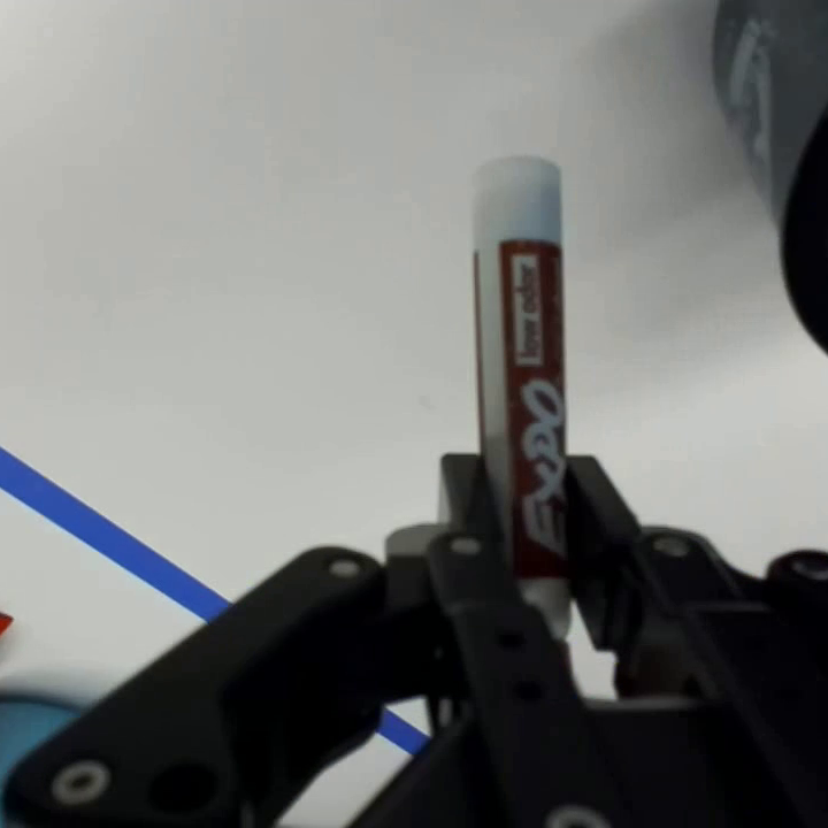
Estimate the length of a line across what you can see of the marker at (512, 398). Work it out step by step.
Actual span ≈ 1.5 cm
Opposite edges: (480, 399), (564, 397)
Span in the image = √((564 − 480)² + (399 − 397)²) = 84 px
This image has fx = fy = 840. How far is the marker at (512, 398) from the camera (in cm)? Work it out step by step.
Depth = focal length × actual span ÷ span in the image = 840 × 1.5 ÷ 84 = 15.0 cm
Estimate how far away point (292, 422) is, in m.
0.336
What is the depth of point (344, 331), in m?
0.301
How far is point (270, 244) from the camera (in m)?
0.278
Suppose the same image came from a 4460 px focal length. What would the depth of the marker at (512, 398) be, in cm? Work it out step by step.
Depth = focal length × actual span ÷ span in the image = 4460 × 1.5 ÷ 84 = 79.6 cm
